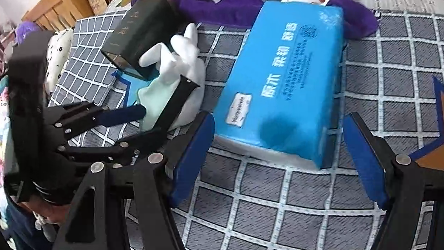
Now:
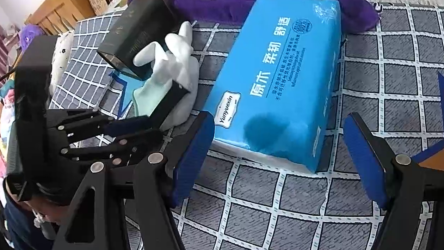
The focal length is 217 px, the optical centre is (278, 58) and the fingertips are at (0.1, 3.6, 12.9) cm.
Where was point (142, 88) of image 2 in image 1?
[148, 88]
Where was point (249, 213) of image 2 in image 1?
[257, 209]
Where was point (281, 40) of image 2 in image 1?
[289, 44]
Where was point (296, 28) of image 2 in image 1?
[303, 33]
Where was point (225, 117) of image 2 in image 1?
[237, 117]
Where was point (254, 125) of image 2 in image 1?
[266, 124]
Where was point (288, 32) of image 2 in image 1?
[296, 37]
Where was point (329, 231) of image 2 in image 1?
[334, 224]
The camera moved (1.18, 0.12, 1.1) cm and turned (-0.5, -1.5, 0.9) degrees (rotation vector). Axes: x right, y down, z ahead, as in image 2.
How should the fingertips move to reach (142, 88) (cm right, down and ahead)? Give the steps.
Match in image 1: (148, 88)
Lens distortion: too large to triangulate
Depth by eye ≈ 23.0 cm
Right of the camera ≈ -16.8 cm
Down from the camera ≈ 3.7 cm
Offset = (right, down, depth) - fingertips = (-16.8, 3.7, 23.0) - (0.1, 3.6, 12.9) = (-16.9, 0.1, 10.1) cm
Would the fingertips close on that exact spot? no
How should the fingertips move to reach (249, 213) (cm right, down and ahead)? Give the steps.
Match in image 1: (257, 209)
Lens distortion: too large to triangulate
Depth by eye ≈ 14.9 cm
Right of the camera ≈ -2.4 cm
Down from the camera ≈ 13.1 cm
Offset = (right, down, depth) - fingertips = (-2.4, 13.1, 14.9) - (0.1, 3.6, 12.9) = (-2.5, 9.5, 2.0) cm
Would the fingertips close on that exact spot? no
